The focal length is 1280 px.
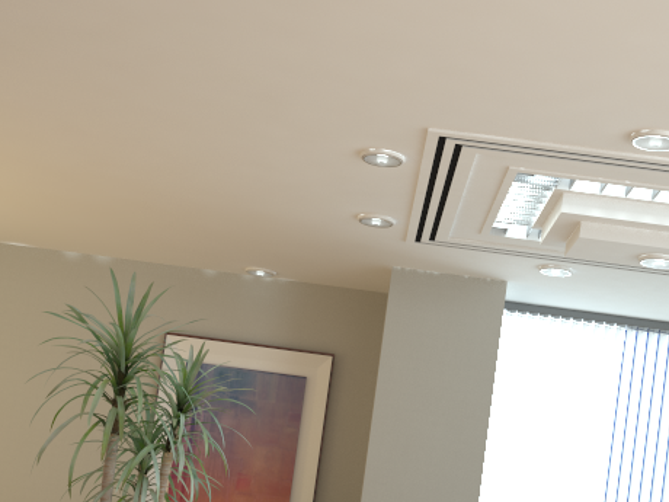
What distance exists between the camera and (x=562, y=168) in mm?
6344

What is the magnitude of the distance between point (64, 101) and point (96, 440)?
153 inches

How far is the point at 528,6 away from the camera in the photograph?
15.3 feet

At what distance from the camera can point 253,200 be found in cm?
769

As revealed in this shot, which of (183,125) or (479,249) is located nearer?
(183,125)

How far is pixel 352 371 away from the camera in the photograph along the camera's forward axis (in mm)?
9684

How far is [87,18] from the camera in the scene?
5.32 meters

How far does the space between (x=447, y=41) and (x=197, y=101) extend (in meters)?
1.50

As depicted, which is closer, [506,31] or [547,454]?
[506,31]

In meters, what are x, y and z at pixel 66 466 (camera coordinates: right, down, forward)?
(-2.03, 1.61, 9.54)

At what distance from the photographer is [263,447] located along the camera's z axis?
31.2ft

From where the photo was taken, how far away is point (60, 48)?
5.70 meters

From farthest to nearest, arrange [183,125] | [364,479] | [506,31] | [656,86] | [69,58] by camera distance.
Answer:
[364,479], [183,125], [69,58], [656,86], [506,31]

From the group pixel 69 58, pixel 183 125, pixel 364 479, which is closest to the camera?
pixel 69 58

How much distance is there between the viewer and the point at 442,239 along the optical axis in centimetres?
794

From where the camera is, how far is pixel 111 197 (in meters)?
8.09

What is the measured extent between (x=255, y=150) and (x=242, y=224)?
1.63 meters

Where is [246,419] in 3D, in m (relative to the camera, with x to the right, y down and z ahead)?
(-0.66, 1.26, 9.57)

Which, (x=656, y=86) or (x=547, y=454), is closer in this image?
(x=656, y=86)

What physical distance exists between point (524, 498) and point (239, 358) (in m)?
2.37

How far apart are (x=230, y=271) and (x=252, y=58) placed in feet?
14.5

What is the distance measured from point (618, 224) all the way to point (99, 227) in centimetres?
378

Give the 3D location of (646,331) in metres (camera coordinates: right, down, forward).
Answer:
(2.31, 0.59, 9.57)
